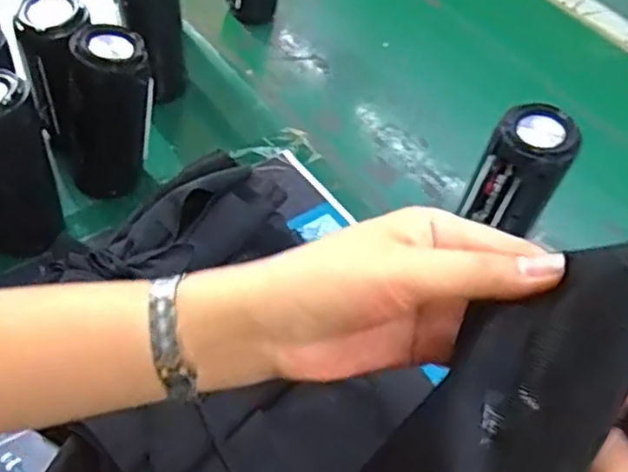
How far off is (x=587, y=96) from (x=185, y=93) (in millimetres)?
671

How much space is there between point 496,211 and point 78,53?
35.4 cm

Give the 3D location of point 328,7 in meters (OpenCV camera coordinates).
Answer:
(0.021, -0.347, 1.013)

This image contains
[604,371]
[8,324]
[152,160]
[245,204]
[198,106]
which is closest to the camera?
[604,371]

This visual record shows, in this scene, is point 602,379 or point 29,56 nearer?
point 602,379

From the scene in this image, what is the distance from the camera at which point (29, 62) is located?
518 mm

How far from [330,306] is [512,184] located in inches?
12.31

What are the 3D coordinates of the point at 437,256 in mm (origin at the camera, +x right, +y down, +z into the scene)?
(49, 8, 277)

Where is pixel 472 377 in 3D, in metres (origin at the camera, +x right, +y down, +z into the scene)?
(0.063, 0.057, 0.276)

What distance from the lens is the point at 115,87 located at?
50.3cm

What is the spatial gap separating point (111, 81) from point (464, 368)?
35.2cm

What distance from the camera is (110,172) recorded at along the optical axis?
0.567m

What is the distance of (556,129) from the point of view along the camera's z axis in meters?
0.526

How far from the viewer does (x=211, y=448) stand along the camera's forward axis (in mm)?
385

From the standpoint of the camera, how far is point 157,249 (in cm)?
43.7

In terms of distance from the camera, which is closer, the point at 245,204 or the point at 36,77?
the point at 245,204

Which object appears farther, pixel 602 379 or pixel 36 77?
pixel 36 77

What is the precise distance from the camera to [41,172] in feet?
1.670

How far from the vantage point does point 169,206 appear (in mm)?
454

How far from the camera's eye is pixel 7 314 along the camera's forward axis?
31.0 centimetres

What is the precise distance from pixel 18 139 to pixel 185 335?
0.880 ft

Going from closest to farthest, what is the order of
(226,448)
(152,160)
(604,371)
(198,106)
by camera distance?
(604,371) < (226,448) < (152,160) < (198,106)

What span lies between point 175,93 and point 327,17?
16.62 inches
